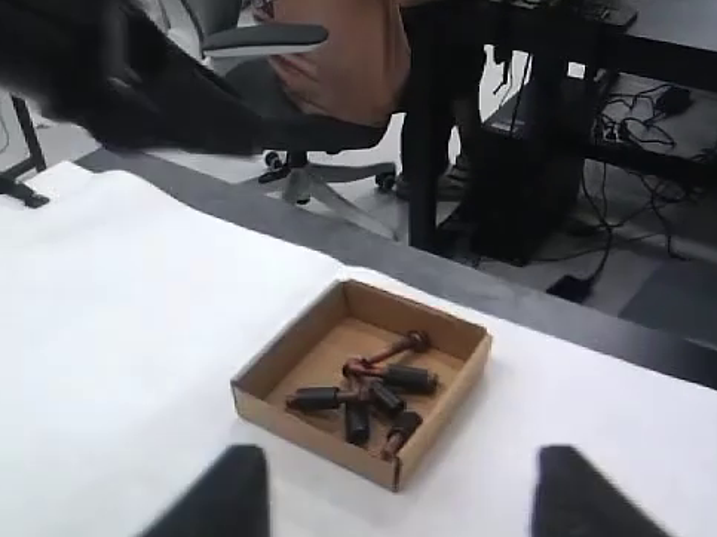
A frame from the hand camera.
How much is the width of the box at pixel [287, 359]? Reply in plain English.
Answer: The span of the box at pixel [287, 359] from edge to edge is 15.7 cm.
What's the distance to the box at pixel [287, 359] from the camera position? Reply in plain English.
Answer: The camera sees the box at pixel [287, 359] at a depth of 60.8 cm.
